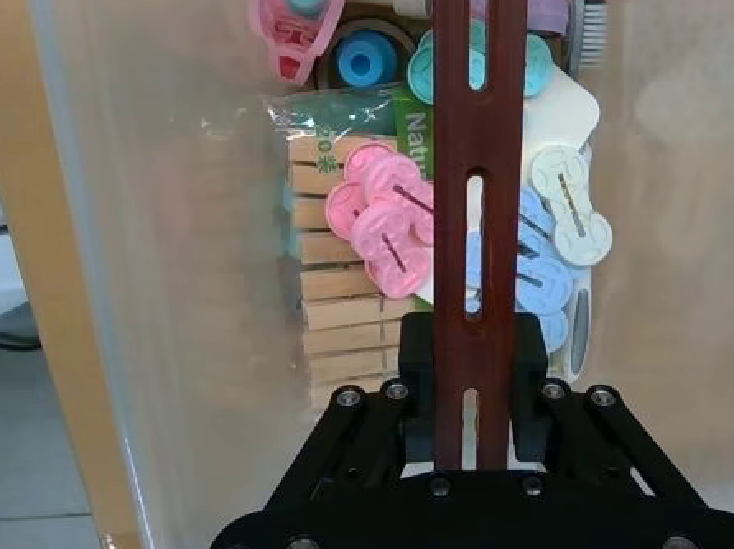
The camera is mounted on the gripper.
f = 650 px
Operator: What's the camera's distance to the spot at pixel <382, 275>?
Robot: 27.3 cm
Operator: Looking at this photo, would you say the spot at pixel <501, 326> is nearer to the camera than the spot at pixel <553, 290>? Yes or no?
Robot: yes
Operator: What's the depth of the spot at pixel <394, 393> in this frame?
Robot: 15.6 cm
